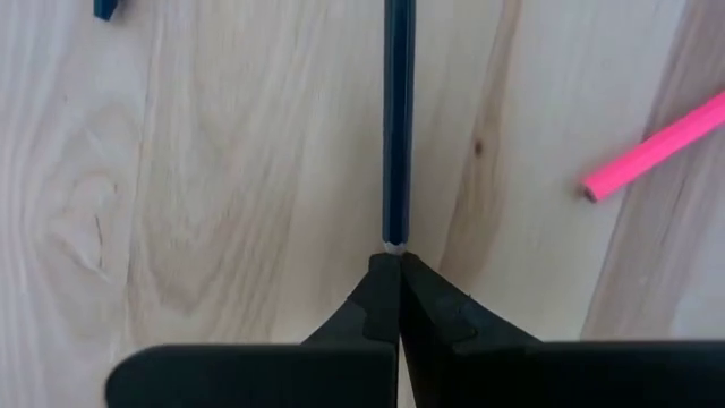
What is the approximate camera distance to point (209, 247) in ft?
0.33

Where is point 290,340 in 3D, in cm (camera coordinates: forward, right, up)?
(10.3, -2.1, -3.7)

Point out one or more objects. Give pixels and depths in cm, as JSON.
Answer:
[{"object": "dark pencil", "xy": [395, 119], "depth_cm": 9.0}]

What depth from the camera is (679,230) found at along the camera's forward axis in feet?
0.30

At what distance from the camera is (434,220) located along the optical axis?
9.5cm

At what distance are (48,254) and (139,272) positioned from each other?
1.08 inches

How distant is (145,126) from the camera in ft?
0.31

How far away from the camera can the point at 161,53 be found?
0.09 m

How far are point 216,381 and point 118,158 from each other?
8.6 cm

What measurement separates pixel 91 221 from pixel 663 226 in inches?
5.97

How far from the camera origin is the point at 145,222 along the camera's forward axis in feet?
0.33

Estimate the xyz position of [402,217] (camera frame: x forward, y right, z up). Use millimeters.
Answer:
(93, 9, -2)

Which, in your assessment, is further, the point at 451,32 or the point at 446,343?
the point at 451,32

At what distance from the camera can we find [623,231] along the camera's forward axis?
9.3cm

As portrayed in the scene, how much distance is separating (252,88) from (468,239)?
0.07 metres

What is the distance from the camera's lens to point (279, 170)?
0.313ft

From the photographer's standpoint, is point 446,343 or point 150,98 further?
point 150,98
